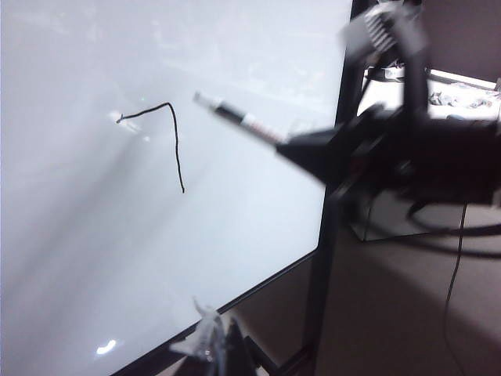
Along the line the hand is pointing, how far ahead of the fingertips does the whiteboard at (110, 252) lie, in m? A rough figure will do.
0.26 m

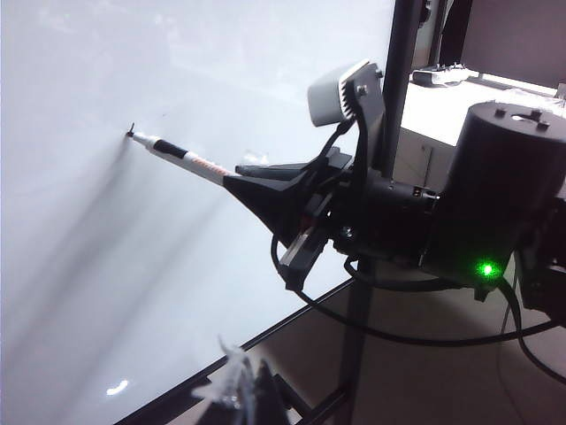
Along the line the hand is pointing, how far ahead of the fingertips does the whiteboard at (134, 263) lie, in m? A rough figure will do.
0.27 m

